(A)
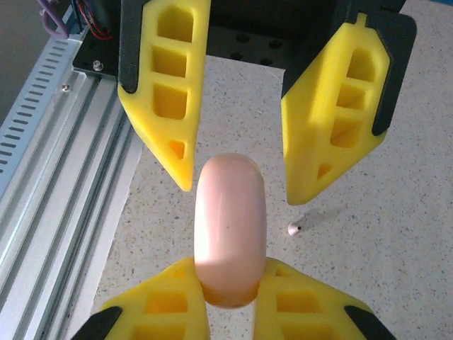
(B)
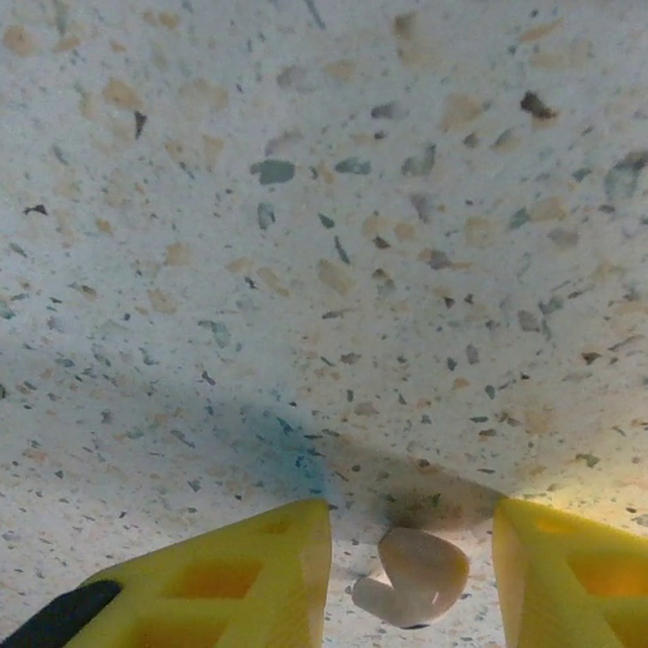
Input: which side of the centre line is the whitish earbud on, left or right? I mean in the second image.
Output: right
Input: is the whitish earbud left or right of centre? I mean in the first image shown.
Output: right
